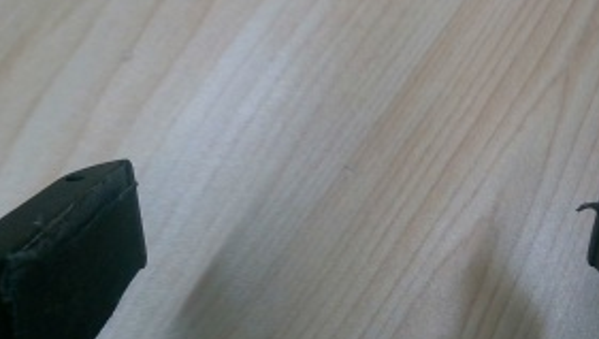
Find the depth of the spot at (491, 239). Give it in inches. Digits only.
4.4

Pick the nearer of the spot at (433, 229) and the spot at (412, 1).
spot at (433, 229)

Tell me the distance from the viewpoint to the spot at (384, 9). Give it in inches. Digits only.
5.7

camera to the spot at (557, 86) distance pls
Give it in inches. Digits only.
5.1

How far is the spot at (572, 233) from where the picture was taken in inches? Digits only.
4.4

